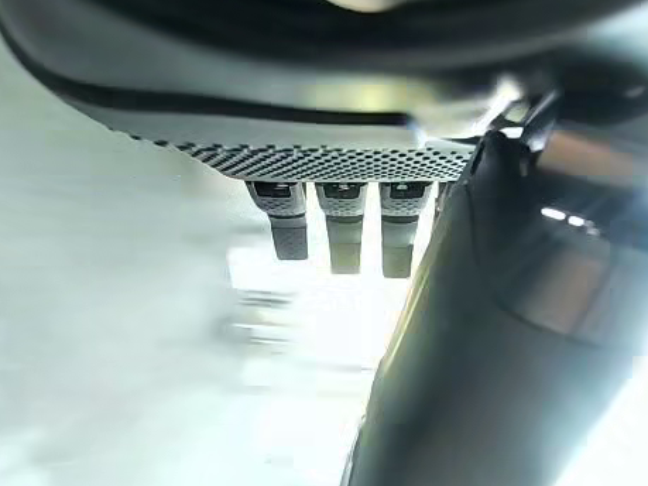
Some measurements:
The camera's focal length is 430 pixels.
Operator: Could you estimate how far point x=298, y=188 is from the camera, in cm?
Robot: 13.5
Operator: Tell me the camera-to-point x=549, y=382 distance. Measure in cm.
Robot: 5.7
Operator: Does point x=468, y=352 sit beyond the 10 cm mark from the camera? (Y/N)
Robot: N
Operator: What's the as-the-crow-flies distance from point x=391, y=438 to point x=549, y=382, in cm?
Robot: 3.0
